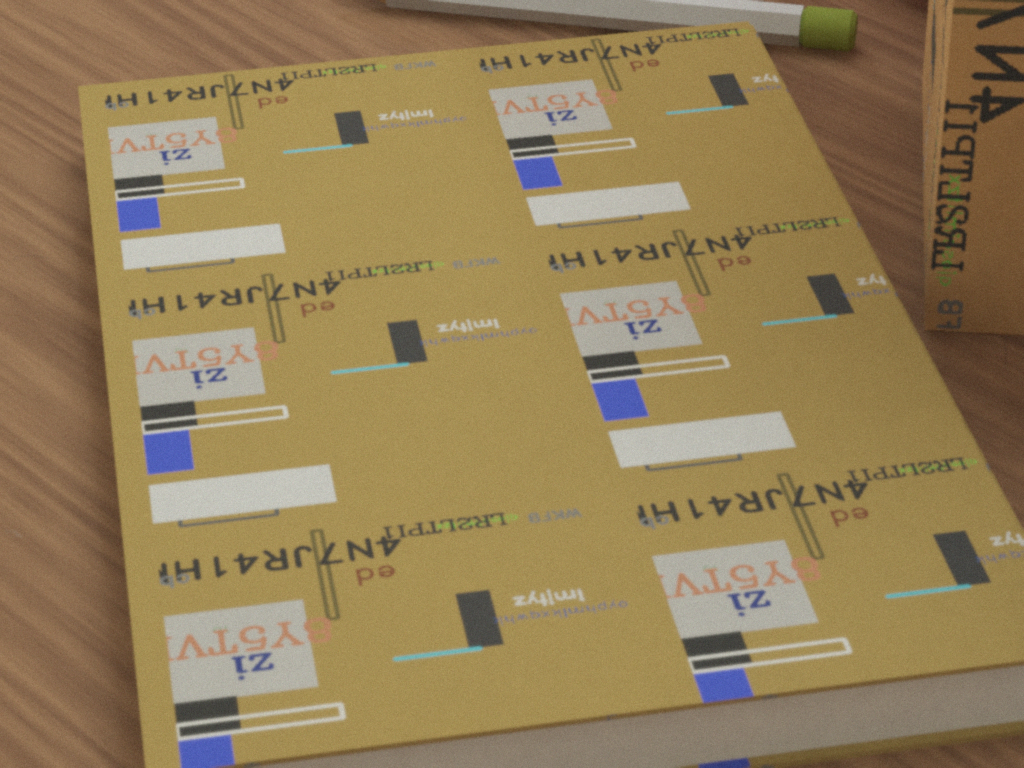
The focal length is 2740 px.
Which one is closer to the lens, pixel (226, 476) or pixel (2, 172), in this image?
Answer: pixel (226, 476)
quick q: pixel (377, 174) under 90 cm from the cam? Return a boolean.
Answer: true
How far does pixel (805, 560) lie from the point of view of this shot? In centimetres, please. Roughly is fine. Just the number.
Answer: 42
In this image, is pixel (167, 671) over 80 cm away from the camera? Return a boolean.
Answer: false
Find out if pixel (769, 436) is farther than 60 cm from the camera
Return a boolean.
Answer: false
need distance pixel (226, 476) to pixel (2, 172)
In centimetres, please. Roughly is fine. Just the number.
Answer: 14
Depth of pixel (815, 373) from the viewer? In centimetres, please. Roughly is fine. Just the number.
Answer: 47
Distance of pixel (815, 373) relative to pixel (377, 174)? In centimetres, please. Roughly is fine. Just the number.
Answer: 10
